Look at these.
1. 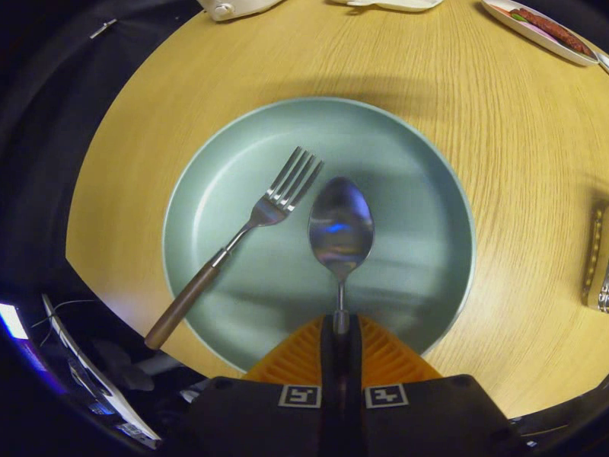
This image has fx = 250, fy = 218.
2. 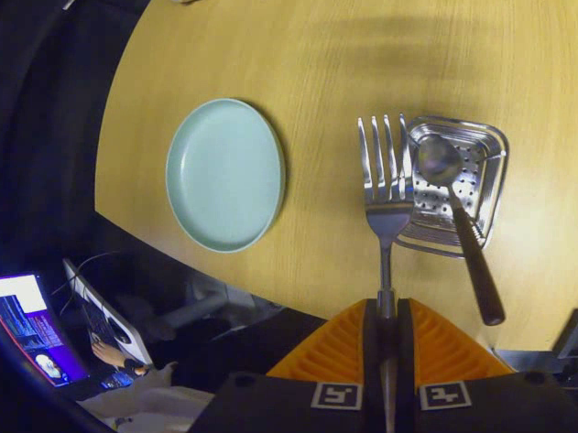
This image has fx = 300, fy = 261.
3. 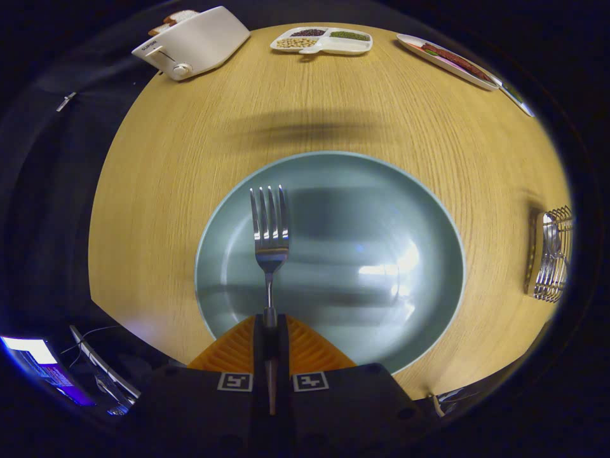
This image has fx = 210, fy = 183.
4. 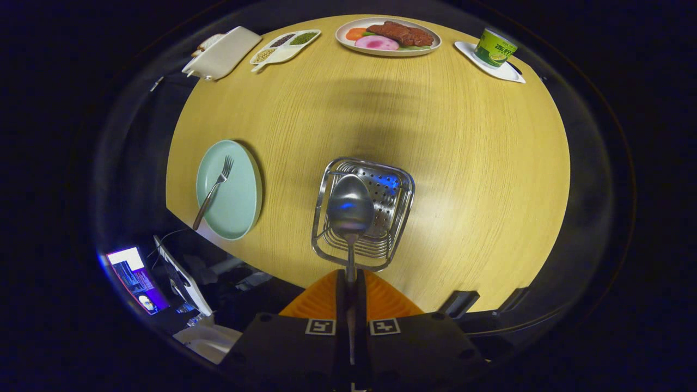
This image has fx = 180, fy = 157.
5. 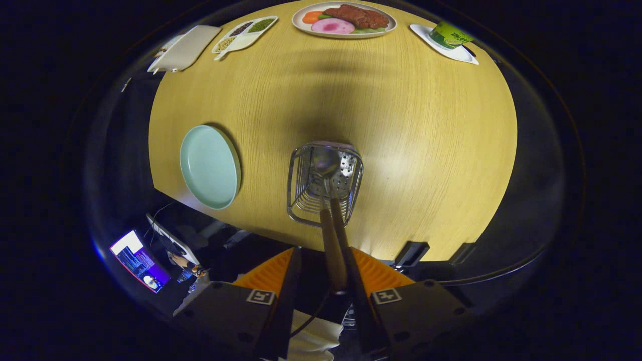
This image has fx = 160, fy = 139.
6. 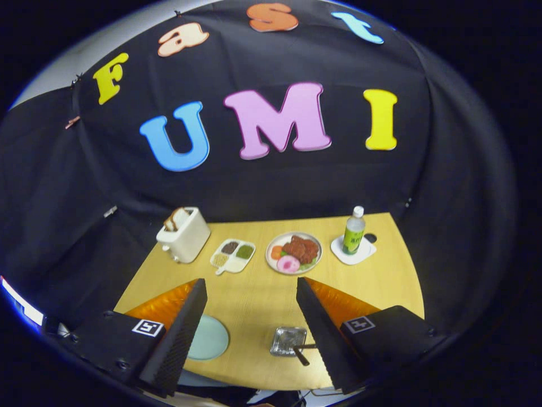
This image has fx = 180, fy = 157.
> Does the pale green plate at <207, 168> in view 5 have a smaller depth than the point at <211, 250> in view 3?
No
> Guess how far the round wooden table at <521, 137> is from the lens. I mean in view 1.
~126 mm
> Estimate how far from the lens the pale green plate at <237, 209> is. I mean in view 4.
~293 mm
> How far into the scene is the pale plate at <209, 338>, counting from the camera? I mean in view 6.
~380 mm
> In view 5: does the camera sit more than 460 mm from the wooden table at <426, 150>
No
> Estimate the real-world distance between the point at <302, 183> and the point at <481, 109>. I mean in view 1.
~159 mm
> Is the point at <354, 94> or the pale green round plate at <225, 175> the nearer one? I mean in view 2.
The point at <354, 94>
